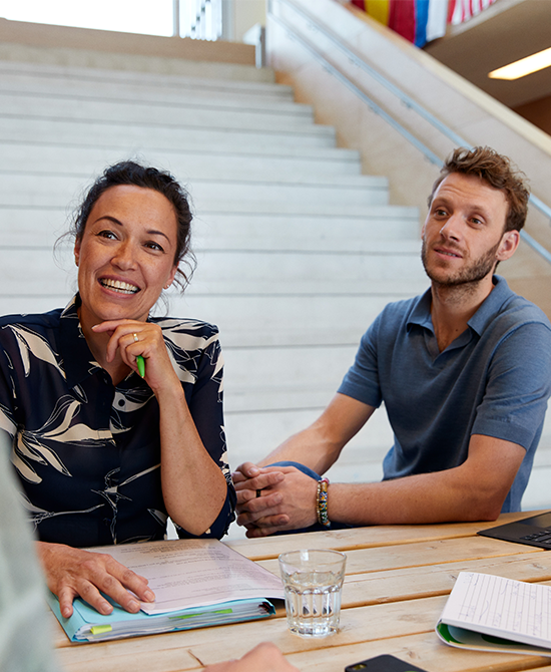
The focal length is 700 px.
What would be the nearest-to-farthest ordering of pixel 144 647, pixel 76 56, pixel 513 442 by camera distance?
pixel 144 647 < pixel 513 442 < pixel 76 56

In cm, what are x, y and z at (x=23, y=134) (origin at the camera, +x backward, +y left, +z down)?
(-364, 132, -105)

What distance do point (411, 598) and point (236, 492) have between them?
62 cm

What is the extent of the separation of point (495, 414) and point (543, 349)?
18 cm

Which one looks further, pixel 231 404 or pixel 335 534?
pixel 231 404

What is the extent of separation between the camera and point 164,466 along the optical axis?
3.62ft

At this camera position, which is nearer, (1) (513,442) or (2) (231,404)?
(1) (513,442)

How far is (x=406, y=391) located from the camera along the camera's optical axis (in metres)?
1.59

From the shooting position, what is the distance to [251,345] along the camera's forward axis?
2609 mm

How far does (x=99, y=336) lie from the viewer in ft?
4.03

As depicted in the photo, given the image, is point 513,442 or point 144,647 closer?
point 144,647

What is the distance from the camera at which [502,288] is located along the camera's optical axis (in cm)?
155

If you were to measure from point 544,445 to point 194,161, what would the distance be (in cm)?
235

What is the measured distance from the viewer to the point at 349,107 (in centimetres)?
462

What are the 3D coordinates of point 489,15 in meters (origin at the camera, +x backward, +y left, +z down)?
(-4.37, -1.34, -2.01)

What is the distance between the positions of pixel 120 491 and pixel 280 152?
10.9 ft

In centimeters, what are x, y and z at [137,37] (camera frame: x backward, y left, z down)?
(-559, 111, -239)

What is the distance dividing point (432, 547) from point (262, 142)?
141 inches

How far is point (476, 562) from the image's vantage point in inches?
37.8

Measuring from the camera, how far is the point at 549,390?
137 centimetres

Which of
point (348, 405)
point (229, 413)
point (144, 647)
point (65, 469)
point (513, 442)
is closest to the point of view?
point (144, 647)

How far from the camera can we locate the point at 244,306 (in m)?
2.81

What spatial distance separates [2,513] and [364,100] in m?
4.52
